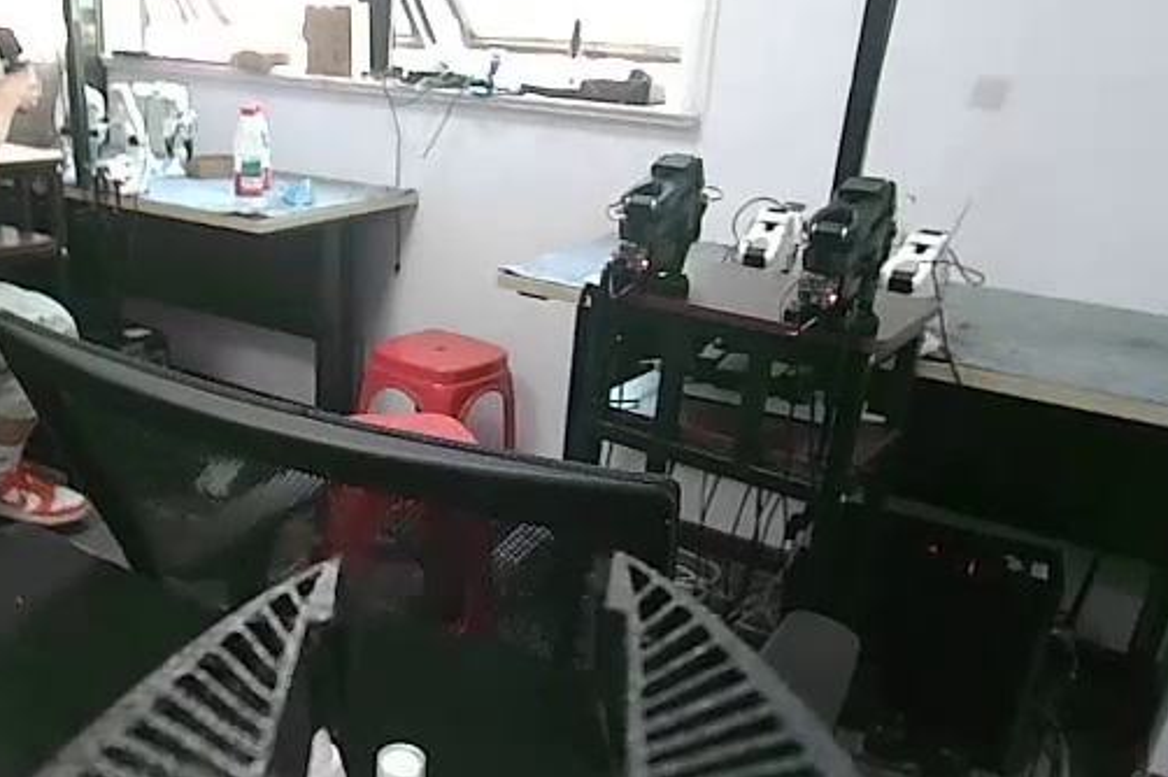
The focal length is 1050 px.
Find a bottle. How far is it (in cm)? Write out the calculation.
Pixel: (252, 140)
Edge pixels: (252, 103), (252, 194)
Size in the image = 194 - 103 = 91 px
True size ~ 18.0 cm
Depth = focal length * true size / size in the image = 1050 * 18.0 / 91 = 207.7 cm
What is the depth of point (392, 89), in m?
2.276
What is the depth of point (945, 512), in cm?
160.8
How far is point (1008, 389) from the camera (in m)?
1.276
